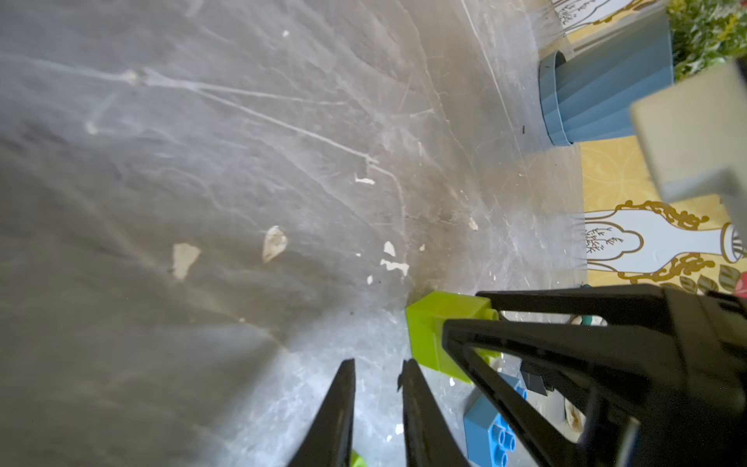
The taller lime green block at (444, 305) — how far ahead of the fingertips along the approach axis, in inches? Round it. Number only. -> 2
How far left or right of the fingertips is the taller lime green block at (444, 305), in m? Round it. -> right by 0.04
